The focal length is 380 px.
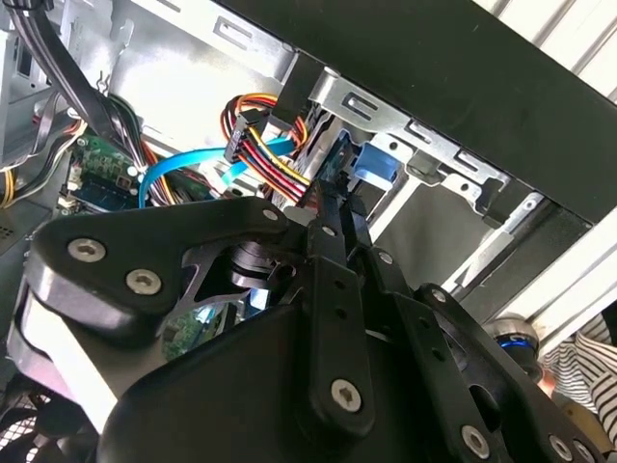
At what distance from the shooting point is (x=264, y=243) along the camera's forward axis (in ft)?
0.35

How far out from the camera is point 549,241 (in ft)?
0.50

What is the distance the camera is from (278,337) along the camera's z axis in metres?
0.08

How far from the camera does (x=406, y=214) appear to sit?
11.29 inches

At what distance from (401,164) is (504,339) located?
1.091 ft

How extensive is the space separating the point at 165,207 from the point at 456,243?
0.499 ft

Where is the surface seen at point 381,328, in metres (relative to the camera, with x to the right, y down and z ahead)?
(0.020, 0.026, 0.102)

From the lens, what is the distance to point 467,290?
16.9 cm

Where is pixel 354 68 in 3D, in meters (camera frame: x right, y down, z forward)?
(0.015, -0.050, 0.118)

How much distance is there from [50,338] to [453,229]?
7.59 inches

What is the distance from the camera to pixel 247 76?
0.28m

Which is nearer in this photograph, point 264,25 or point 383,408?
point 383,408

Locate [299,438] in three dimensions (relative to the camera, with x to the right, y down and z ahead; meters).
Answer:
(-0.001, 0.033, 0.061)

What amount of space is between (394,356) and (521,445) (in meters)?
0.03

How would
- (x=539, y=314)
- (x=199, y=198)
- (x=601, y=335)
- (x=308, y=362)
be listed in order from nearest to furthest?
(x=308, y=362), (x=199, y=198), (x=539, y=314), (x=601, y=335)

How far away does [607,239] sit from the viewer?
0.36 m

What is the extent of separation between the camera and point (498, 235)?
15.9 cm

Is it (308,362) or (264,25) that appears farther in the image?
(264,25)

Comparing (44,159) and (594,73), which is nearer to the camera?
(594,73)

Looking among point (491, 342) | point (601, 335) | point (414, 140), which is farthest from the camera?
point (601, 335)

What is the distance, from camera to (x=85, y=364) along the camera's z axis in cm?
6.3

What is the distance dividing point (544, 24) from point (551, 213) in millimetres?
198

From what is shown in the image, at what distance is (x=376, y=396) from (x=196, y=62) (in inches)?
10.84
